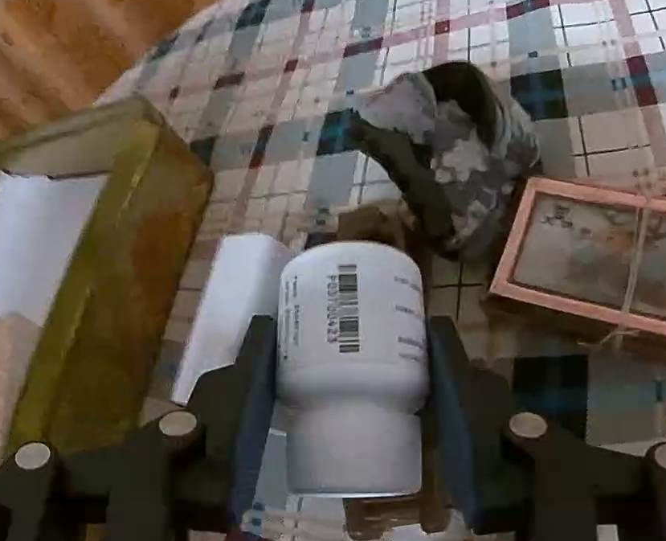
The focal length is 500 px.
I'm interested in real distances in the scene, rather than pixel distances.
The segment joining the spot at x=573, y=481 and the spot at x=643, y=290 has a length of 2.4 inches.
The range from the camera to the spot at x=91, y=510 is 2.8 inches.
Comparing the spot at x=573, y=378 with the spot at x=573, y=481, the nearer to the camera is the spot at x=573, y=481.
